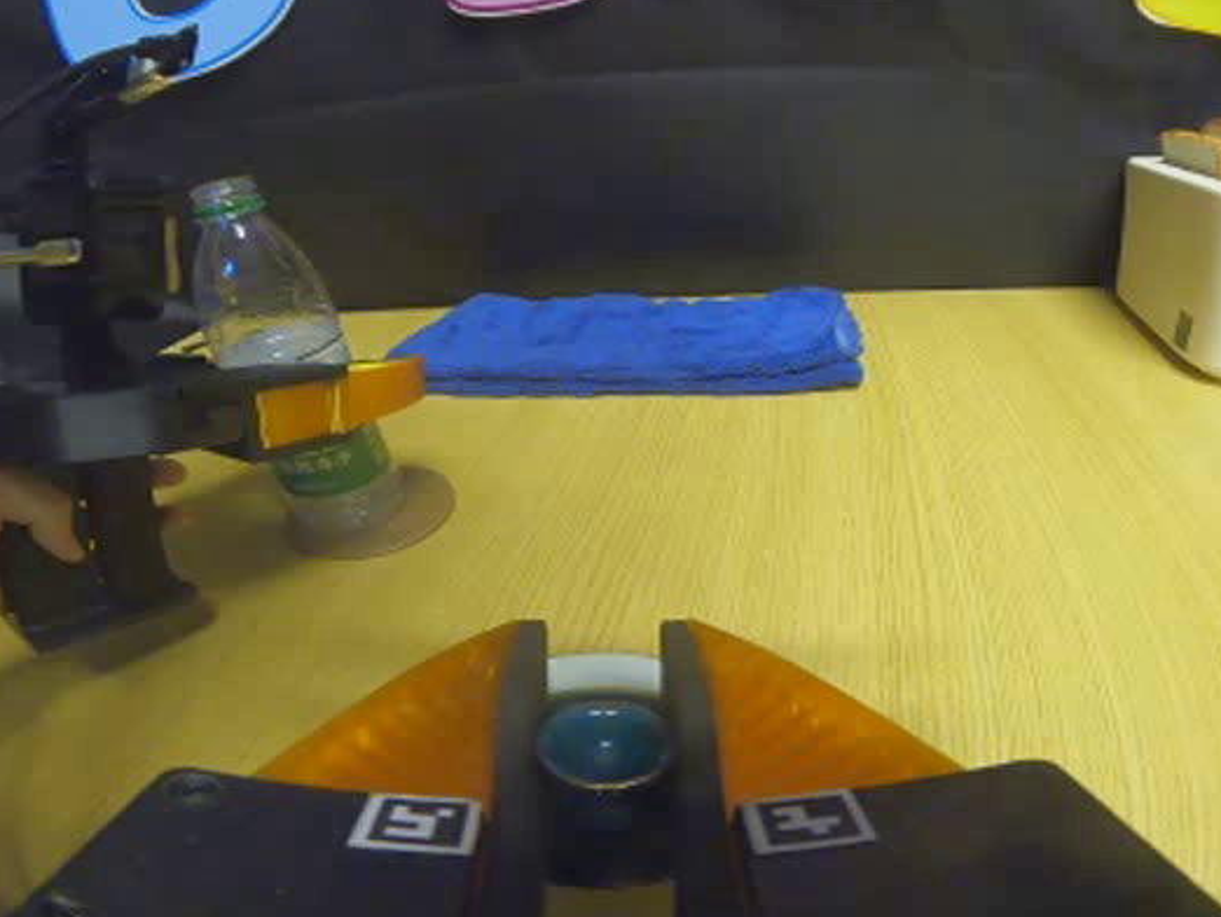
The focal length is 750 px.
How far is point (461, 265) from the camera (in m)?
0.680
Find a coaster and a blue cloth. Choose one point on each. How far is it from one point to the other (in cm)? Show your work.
Coaster: at (422, 511), depth ≈ 41.1 cm
Blue cloth: at (515, 347), depth ≈ 58.7 cm
Difference across the image ≈ 11.5 cm
Depth difference = 58.7 - 41.1 = 17.6 cm
Total distance = √(difference across the image² + depth difference²) = √(11.5² + 17.6²) = 21.0 cm
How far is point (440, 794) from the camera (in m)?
0.079
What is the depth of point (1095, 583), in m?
0.273
